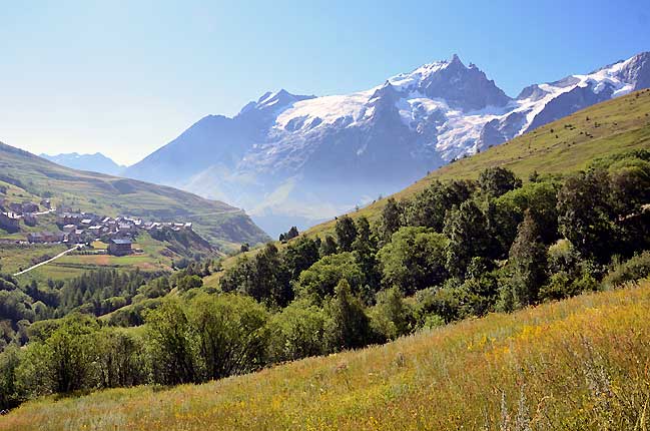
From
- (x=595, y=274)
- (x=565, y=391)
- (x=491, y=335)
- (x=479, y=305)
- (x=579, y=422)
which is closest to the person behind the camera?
(x=579, y=422)

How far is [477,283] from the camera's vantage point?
5750 centimetres

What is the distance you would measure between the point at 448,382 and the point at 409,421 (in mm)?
2185

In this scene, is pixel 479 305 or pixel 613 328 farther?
pixel 479 305

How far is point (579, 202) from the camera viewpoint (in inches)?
2062

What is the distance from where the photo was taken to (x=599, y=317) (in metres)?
11.0

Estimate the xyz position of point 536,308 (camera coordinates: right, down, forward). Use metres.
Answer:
(9.47, 4.15, 17.59)

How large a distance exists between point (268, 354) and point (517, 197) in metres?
51.6

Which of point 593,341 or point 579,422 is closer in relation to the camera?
point 579,422

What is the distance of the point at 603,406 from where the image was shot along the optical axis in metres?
5.28

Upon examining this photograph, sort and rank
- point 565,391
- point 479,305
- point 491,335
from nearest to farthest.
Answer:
point 565,391 → point 491,335 → point 479,305

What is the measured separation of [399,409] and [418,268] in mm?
71915

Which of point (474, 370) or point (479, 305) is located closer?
point (474, 370)

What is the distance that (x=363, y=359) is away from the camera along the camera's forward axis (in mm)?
16047

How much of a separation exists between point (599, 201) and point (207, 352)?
5406 cm

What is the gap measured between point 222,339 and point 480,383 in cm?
4181

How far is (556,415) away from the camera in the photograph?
6.15 metres

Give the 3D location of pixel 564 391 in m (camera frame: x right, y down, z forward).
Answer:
(4.35, 3.19, 7.13)

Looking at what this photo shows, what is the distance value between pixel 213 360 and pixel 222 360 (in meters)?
1.08

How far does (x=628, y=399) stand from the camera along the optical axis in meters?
5.48

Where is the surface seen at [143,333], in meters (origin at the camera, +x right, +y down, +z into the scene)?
(-26.51, 17.21, 57.44)

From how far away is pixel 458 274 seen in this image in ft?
225

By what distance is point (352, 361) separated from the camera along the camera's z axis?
53.8ft
